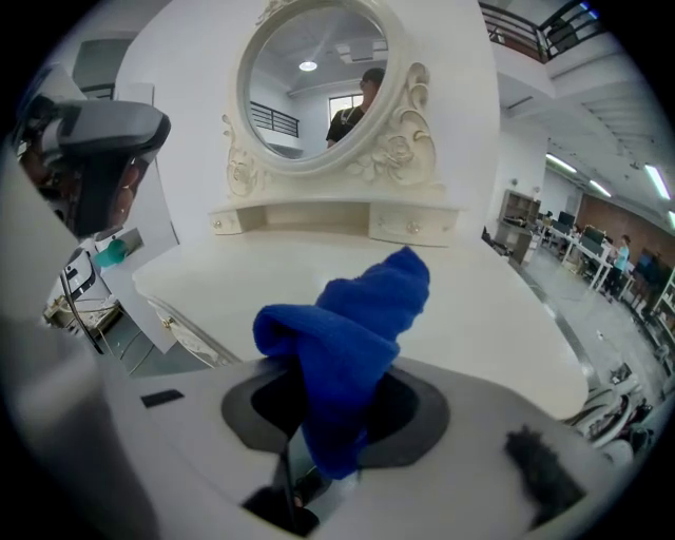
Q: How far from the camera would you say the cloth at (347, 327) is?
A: Approx. 69 mm.
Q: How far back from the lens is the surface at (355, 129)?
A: Approx. 300 mm.
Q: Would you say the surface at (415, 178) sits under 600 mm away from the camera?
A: Yes.
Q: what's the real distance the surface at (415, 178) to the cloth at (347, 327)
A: Approx. 396 mm.
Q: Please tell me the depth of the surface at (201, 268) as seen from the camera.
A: Approx. 273 mm.
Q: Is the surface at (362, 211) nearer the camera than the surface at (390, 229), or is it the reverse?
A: The surface at (390, 229).
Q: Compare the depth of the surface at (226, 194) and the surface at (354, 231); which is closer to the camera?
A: The surface at (354, 231).
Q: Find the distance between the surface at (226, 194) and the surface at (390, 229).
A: Approx. 687 mm.
